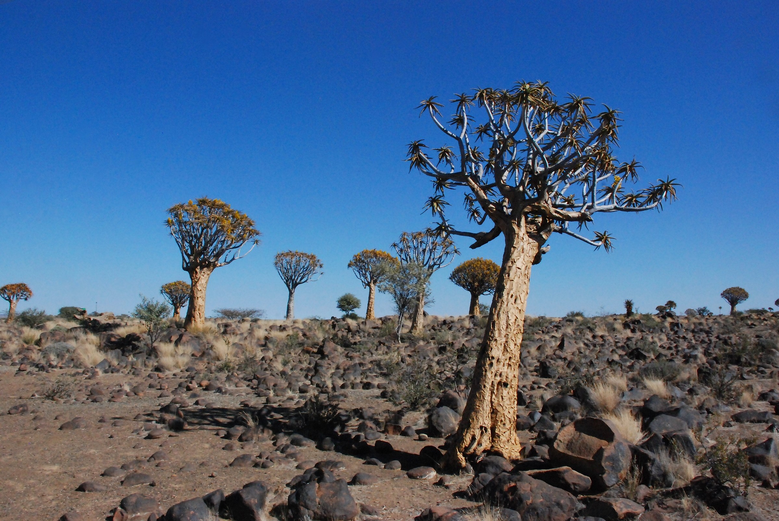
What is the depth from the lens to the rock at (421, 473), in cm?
635.0
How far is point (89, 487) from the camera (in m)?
5.852
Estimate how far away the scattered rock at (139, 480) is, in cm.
545.0
